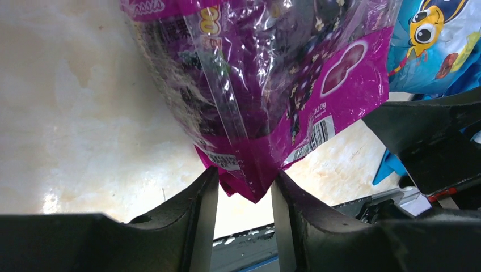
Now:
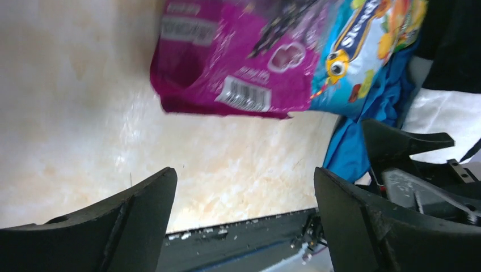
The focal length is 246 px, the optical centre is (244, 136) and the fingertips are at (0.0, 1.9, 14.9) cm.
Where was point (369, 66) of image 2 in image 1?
[475, 26]
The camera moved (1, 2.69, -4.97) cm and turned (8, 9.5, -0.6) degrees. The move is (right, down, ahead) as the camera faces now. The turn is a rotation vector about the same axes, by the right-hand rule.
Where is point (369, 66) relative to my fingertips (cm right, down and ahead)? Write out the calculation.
In image 1: (475, 26)
Lens distortion: small
With the camera's turn undone = (475, 26) rotated by (-8, -9.5, 0.6) degrees = (401, 77)
Shift in x = 401 - 369 = 32 px
Pixels from centre = 401 - 244 = 157 px
Depth = (focal length × move right - pixels from centre × move ahead) / shift = (246 × 1 - 157 × (-4.97)) / 32 = (246 - (-780.29)) / 32 = 1026.29 / 32 = 32.1 cm
Right of the camera ≈ 16.4 cm
Down from the camera ≈ -9.3 cm
Offset = (right, down, depth) - fingertips = (16.4, -9.3, 32.1) - (0.0, 1.9, 14.9) = (16.4, -11.2, 17.2) cm
Between the fingers? no
